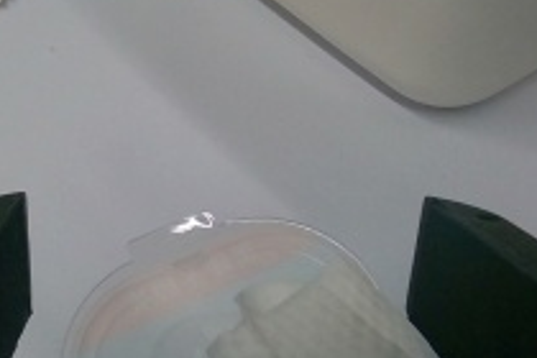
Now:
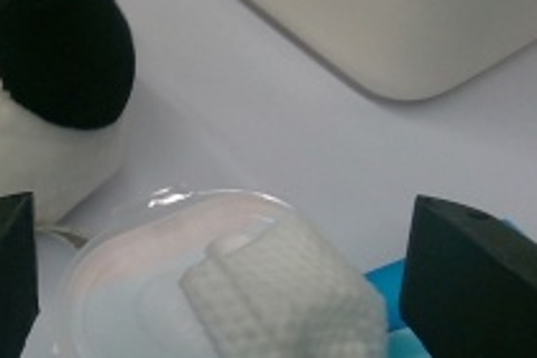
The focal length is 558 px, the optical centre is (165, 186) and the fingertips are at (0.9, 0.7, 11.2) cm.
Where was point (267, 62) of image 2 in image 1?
[289, 67]
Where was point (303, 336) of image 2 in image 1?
out of view
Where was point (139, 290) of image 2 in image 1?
[158, 340]
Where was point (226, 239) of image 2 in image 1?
[261, 288]
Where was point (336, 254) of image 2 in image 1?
[392, 309]
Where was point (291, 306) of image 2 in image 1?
out of view
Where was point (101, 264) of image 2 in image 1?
[114, 309]
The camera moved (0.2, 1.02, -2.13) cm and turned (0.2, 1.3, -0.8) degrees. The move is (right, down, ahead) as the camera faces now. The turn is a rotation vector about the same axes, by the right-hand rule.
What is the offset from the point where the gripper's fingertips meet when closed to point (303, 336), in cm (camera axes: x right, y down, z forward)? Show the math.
In image 1: out of view, so can't triangulate
Depth by eye ~ 11.8 cm
Right of the camera = (x - centre x) * depth / focal length = (303 - 165) * 11.8 / 558 = 2.9 cm
Down from the camera = (y - centre y) * depth / focal length = (336 - 186) * 11.8 / 558 = 3.2 cm
Offset = (right, down, depth) - fingertips = (2.9, 3.2, 11.8) - (0.9, 0.7, 11.2) = (2.0, 2.5, 0.6) cm
Between the fingers? no
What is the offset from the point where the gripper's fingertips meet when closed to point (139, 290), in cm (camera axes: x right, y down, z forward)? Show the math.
In image 1: (158, 340)
Lens distortion: small
Without the rotation = (158, 340) rotated by (-0.2, -1.3, 0.8) degrees = (143, 342)
Parallax in y = 342 - 290 = 52 px
Pixels from centre = 342 - 186 = 156 px
Depth = (focal length * move down - pixels from centre * move ahead) / parallax = (558 * 1.02 - 156 * (-2.13)) / 52 = (569.16 - (-332.28)) / 52 = 901.44 / 52 = 17.3 cm
Right of the camera = (x - centre x) * depth / focal length = (139 - 165) * 17.3 / 558 = -0.8 cm
Down from the camera = (y - centre y) * depth / focal length = (290 - 186) * 17.3 / 558 = 3.2 cm
Offset = (right, down, depth) - fingertips = (-0.8, 3.2, 17.3) - (0.9, 0.7, 11.2) = (-1.7, 2.5, 6.1) cm
Between the fingers? no
